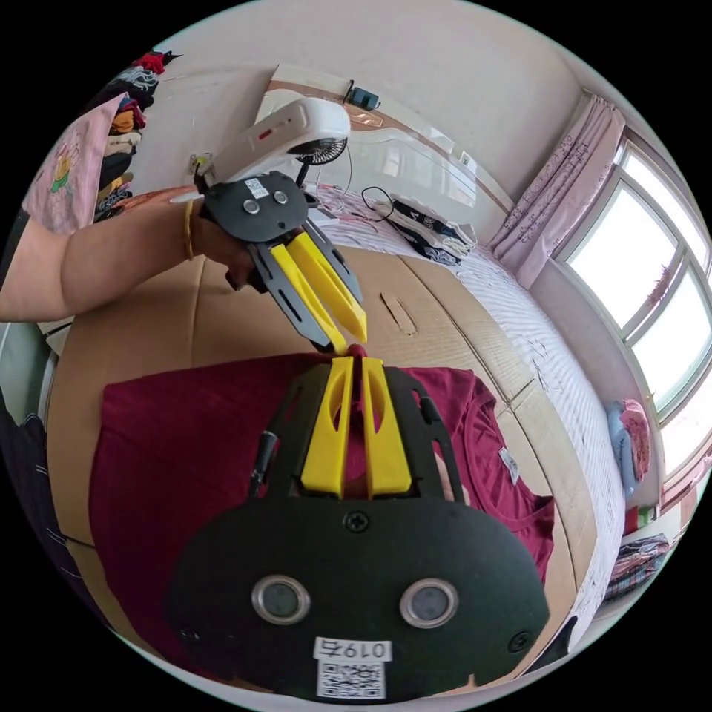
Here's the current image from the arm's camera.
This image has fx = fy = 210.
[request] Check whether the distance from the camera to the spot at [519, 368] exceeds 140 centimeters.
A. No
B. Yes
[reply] A
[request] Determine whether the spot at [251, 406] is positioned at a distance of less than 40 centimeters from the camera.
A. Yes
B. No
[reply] A
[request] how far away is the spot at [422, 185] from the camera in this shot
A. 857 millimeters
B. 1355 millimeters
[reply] B
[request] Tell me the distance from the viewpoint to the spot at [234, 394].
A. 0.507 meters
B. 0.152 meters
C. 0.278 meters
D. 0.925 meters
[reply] C
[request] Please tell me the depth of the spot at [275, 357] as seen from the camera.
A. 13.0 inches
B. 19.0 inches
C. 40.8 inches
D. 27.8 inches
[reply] A
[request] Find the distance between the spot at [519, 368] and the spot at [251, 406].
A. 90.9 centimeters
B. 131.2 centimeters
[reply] A
